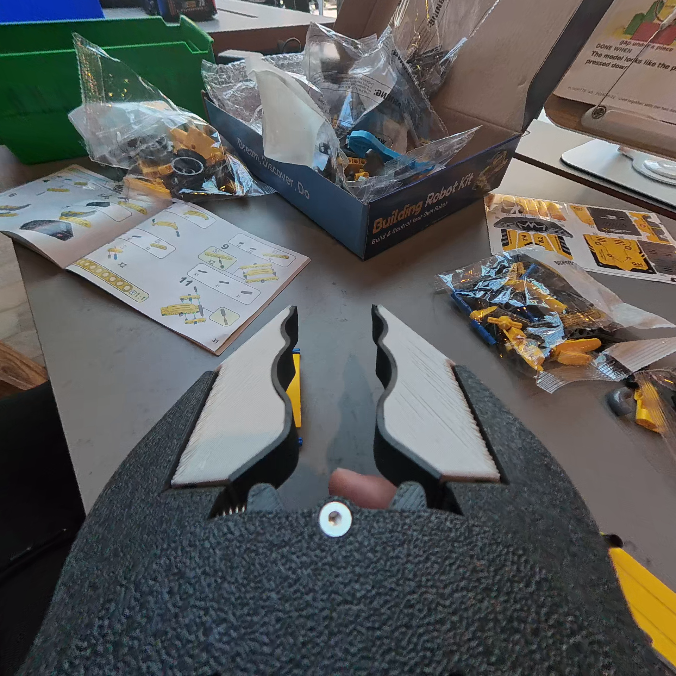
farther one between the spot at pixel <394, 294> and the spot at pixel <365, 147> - The spot at pixel <365, 147>
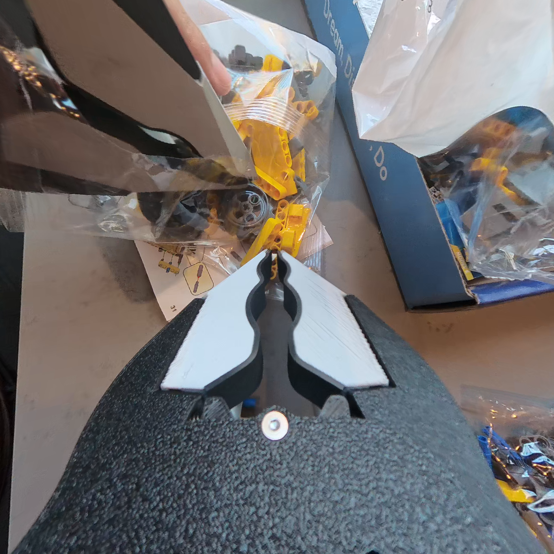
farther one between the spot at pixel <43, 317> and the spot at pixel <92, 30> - The spot at pixel <43, 317>
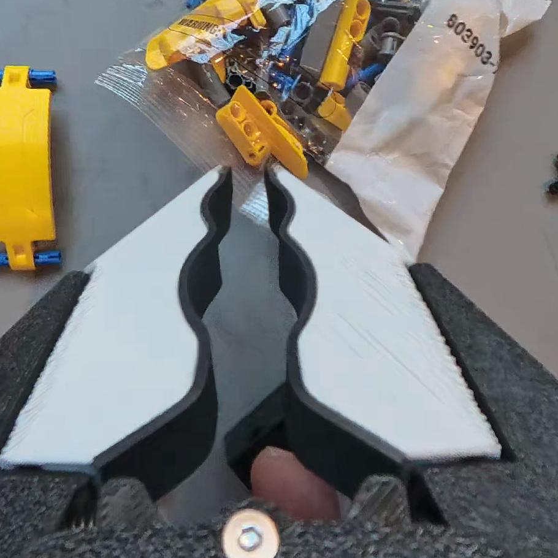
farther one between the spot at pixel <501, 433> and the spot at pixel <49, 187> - The spot at pixel <49, 187>
